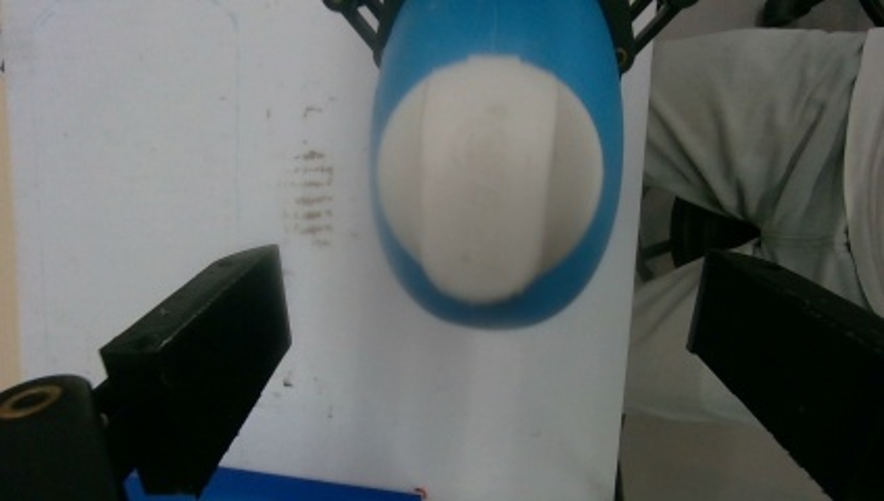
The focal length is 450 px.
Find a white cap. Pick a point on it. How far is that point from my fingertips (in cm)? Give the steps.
Where the fingertips would meet: at (481, 280), depth ≈ 11.4 cm
White cap: at (490, 178), depth ≈ 6.5 cm
Forward = object depth − fingertip depth = 6.5 − 11.4 = -4.9 cm
Right of the fingertips ≈ -0.3 cm
Down from the fingertips ≈ -1.8 cm
Straight-line distance = √(forward² + right² + down²) = √((-4.9)² + (-0.3)² + (-1.8)²) = 5.2 cm
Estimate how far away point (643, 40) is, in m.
0.136
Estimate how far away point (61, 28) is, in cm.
36.2
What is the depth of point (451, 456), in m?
0.350
